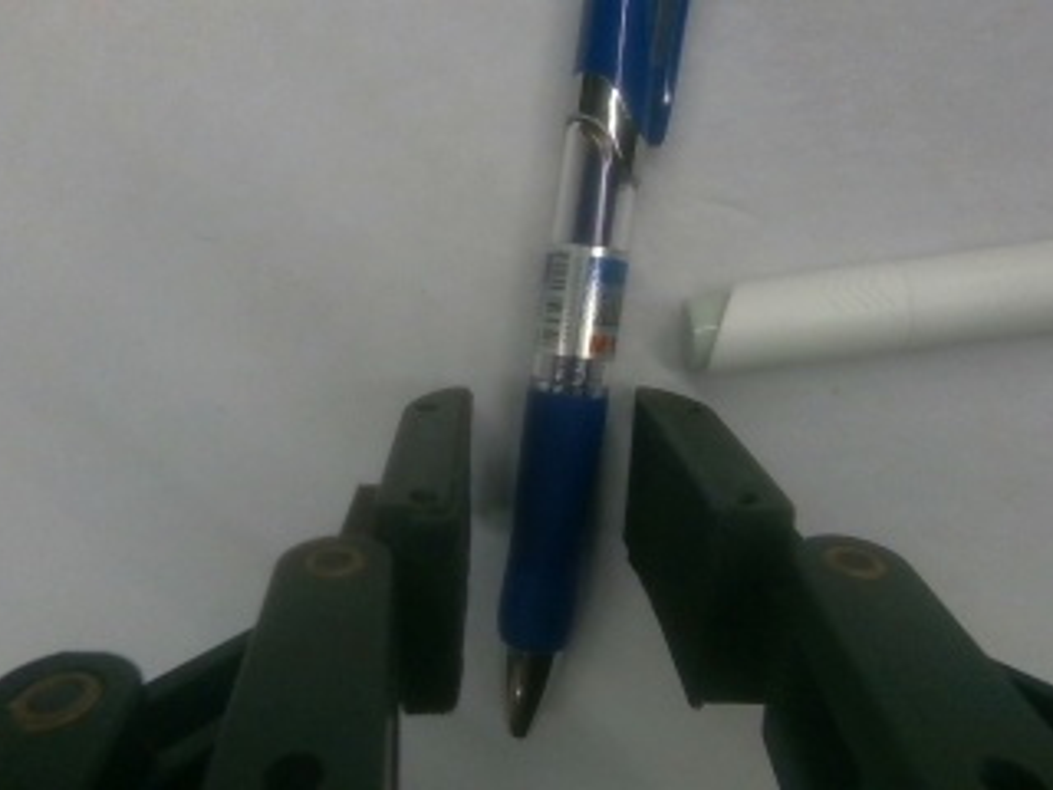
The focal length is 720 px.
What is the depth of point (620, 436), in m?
0.116
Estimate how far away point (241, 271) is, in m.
0.119
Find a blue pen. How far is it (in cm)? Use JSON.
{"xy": [593, 248], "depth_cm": 10.4}
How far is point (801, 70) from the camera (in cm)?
10.8
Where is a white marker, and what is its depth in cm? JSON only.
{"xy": [942, 297], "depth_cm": 9.9}
